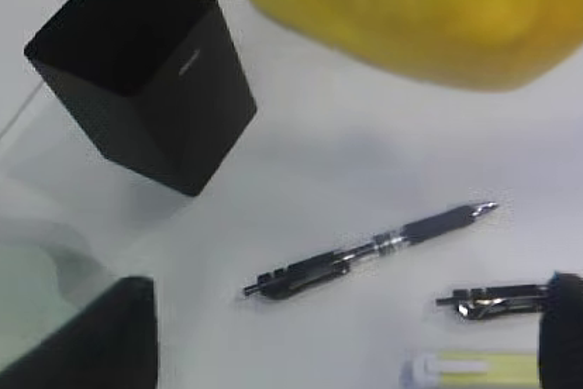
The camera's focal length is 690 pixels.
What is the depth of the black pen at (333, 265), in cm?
37.8
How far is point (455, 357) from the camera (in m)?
0.340
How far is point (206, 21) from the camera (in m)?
0.356
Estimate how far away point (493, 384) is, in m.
0.330
